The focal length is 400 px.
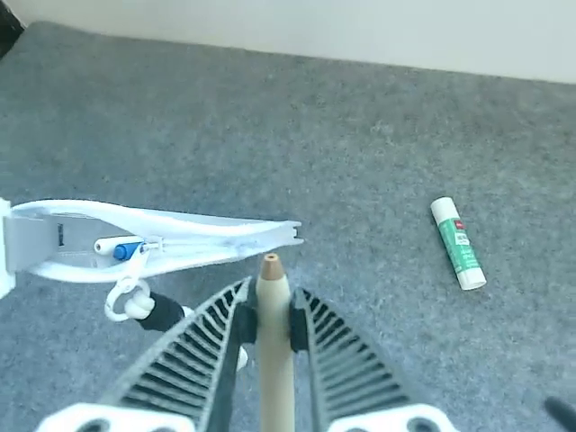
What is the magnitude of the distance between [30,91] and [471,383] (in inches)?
25.53

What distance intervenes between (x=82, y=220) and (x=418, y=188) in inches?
11.36

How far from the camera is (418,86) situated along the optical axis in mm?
448

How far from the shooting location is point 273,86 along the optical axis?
48.9 centimetres

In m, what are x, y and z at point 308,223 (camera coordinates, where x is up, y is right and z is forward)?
(-0.007, 0.009, 0.398)

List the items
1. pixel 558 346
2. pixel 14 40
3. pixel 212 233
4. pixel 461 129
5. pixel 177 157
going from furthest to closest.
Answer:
pixel 14 40
pixel 177 157
pixel 461 129
pixel 558 346
pixel 212 233

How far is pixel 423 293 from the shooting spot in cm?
34.8

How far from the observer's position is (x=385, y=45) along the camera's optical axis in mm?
452

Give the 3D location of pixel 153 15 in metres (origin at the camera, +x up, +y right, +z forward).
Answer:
(0.263, -0.190, 0.533)

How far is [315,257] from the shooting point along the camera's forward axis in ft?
1.248

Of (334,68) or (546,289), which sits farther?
(334,68)

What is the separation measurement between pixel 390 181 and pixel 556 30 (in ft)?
0.672

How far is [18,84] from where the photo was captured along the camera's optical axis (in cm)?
58.6

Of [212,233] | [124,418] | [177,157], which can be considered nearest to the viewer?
[124,418]

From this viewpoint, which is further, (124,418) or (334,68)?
(334,68)

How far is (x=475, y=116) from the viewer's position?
417mm

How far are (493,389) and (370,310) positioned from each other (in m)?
0.107

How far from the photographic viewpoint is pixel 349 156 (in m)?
0.423

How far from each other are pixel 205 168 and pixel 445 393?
1.051ft

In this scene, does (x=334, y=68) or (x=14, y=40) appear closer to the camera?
(x=334, y=68)

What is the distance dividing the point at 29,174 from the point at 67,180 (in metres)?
0.059

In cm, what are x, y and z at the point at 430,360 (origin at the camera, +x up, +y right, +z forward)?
(-11.4, 10.5, 32.3)

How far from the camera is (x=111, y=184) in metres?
0.470
